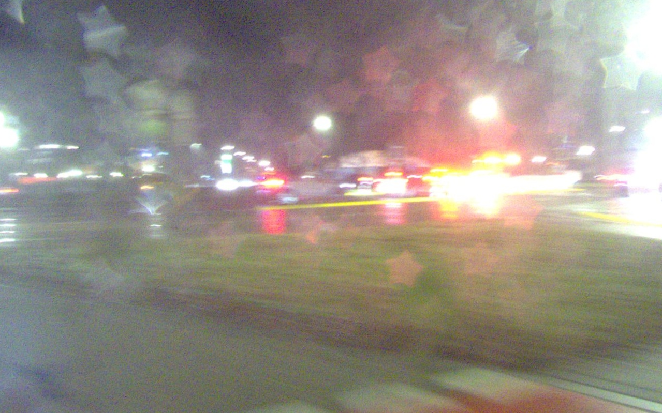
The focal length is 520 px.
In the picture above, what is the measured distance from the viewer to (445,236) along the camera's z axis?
32.1 ft

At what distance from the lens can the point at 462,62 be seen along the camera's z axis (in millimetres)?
13260

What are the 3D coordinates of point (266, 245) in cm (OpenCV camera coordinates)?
(-115, 67, 932)

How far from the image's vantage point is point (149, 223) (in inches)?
629

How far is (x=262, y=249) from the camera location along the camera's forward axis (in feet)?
28.9

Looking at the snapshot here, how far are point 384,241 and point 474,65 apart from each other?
6.07 meters

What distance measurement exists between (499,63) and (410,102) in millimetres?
66008

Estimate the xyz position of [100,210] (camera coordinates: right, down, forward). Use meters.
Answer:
(-9.91, 0.14, 22.50)

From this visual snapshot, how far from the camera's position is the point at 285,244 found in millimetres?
9503

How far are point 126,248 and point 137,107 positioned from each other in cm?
237

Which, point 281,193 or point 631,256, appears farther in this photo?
point 281,193

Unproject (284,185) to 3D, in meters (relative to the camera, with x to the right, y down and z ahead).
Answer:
(-2.06, -0.92, 22.86)

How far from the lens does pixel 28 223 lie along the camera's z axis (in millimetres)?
17482

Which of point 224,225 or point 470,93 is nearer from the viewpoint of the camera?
point 470,93

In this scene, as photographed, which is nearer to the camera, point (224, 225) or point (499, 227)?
point (499, 227)

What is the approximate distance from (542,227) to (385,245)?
3.99 meters

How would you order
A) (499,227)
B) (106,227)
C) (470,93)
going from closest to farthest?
(499,227) → (470,93) → (106,227)

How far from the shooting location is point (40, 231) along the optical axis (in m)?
14.4

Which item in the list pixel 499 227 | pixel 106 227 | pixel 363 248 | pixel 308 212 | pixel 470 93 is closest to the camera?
pixel 363 248

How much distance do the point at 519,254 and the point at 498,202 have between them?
70.5 ft

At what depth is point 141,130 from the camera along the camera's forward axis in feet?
28.3

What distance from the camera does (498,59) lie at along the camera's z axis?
12.8 meters

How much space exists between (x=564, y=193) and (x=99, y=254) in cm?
3610
